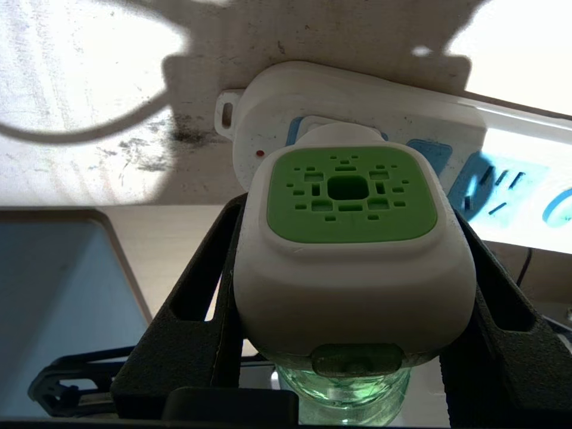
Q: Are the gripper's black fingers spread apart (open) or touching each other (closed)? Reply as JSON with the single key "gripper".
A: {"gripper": "open"}
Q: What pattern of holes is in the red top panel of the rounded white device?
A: The panel is green, not red.
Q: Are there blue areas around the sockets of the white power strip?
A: Yes, the areas around its sockets are blue.
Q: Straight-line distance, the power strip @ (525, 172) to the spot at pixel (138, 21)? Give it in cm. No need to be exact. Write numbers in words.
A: Fifteen centimetres
